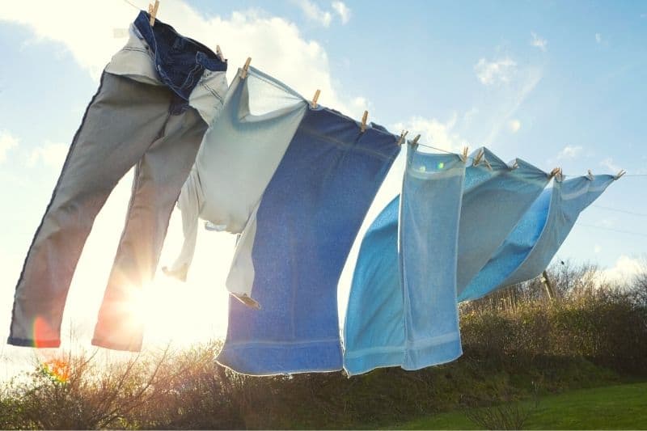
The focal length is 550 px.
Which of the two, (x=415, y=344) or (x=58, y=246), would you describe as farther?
(x=415, y=344)

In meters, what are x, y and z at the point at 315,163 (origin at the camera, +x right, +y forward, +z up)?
(-0.05, 3.22, 0.30)

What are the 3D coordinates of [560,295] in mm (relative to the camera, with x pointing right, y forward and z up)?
(7391, 17156, -2501)

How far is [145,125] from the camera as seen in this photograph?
8.38 ft

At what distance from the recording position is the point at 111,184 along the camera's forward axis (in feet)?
8.02

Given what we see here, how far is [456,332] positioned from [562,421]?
463cm

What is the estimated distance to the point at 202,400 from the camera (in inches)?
324

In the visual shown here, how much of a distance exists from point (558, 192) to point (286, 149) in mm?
2178

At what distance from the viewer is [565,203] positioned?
13.5 feet

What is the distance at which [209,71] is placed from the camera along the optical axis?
2740 millimetres

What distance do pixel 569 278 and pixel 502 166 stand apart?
16680 millimetres

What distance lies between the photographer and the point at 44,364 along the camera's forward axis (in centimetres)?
641

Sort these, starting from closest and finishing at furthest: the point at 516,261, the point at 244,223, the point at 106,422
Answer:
the point at 244,223 → the point at 516,261 → the point at 106,422

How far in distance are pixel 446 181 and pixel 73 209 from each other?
220 centimetres

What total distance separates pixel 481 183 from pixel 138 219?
2273 millimetres

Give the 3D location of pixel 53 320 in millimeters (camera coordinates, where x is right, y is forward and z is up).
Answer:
(-1114, 2268, -434)

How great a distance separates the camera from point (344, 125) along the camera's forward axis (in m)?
3.20

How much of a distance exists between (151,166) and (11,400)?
537 centimetres

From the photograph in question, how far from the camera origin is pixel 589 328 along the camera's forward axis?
1263 centimetres

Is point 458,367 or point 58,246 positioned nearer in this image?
point 58,246

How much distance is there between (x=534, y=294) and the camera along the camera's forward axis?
652 inches

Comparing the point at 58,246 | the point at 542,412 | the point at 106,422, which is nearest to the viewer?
the point at 58,246

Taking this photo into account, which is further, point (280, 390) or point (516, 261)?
point (280, 390)
